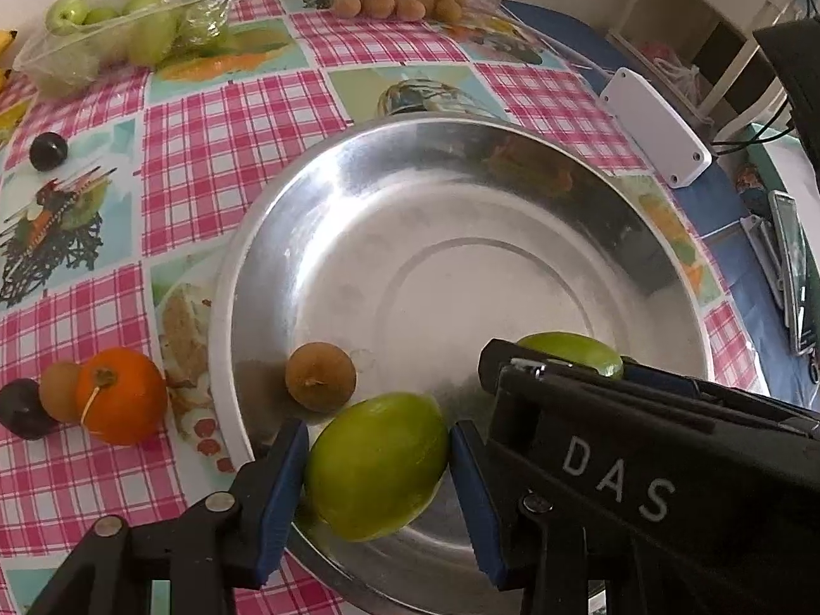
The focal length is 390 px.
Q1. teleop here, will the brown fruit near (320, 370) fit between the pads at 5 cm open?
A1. Yes.

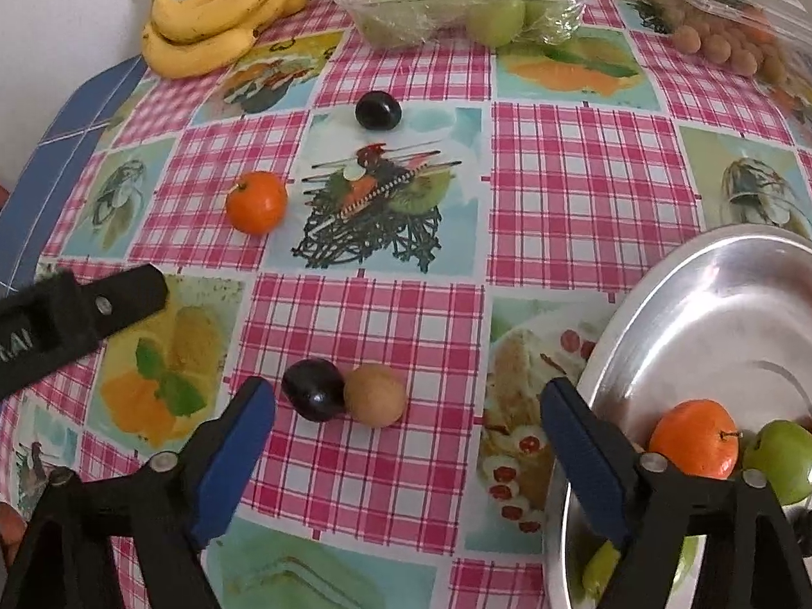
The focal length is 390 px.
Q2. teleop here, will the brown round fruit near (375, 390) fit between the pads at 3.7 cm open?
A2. Yes.

